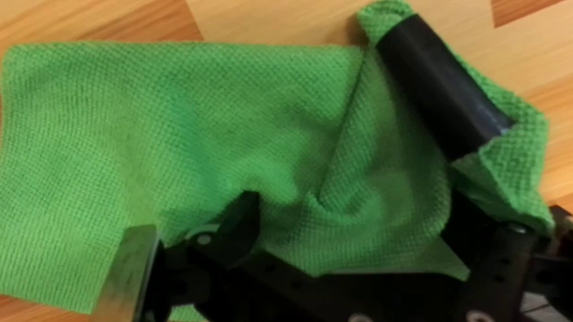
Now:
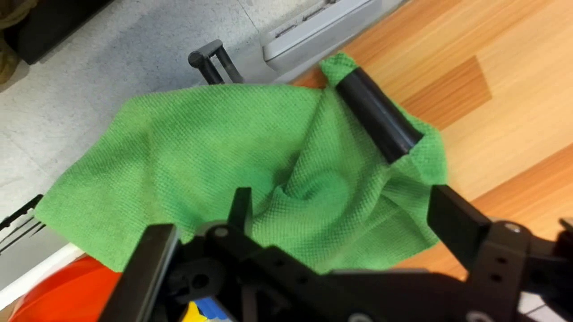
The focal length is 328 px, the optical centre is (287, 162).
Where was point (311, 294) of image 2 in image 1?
on the gripper
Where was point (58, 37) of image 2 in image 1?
out of view
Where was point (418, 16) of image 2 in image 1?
out of view
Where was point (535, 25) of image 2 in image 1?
out of view
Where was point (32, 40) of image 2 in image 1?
out of view
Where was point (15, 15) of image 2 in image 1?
out of view
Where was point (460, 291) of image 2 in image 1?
on the gripper
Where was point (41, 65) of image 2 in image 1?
out of view
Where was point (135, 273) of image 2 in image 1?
on the gripper
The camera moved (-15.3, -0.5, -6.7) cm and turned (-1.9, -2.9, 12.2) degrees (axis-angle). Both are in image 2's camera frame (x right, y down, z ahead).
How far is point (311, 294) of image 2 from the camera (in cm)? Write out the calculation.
Same point in image 1: it moves with the camera, so can't triangulate
Depth by eye ≈ 7.8 cm
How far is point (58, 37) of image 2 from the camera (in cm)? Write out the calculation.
Same point in image 1: out of view, so can't triangulate
Depth by eye ≈ 66.7 cm
